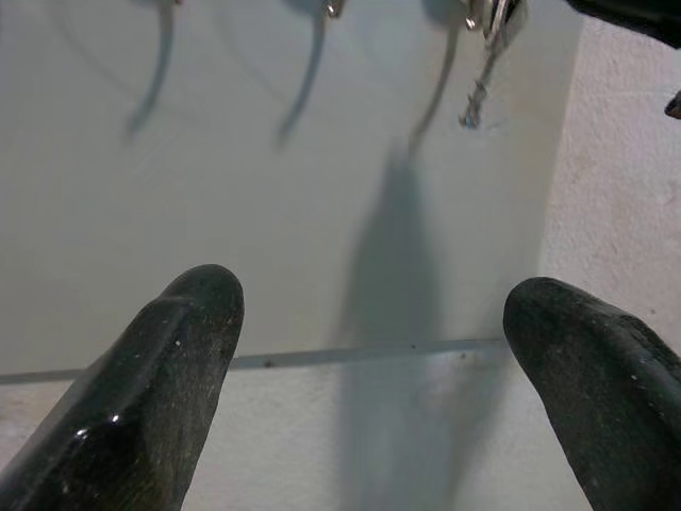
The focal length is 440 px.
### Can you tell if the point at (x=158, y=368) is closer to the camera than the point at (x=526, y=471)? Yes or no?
yes

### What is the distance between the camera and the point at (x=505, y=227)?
246 mm

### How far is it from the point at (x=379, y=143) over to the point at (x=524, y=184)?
88 mm

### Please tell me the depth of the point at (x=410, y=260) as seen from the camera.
240 mm

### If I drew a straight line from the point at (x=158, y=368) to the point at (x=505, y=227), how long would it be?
221 mm

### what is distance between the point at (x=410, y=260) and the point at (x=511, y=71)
108 mm

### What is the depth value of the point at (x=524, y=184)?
240 mm

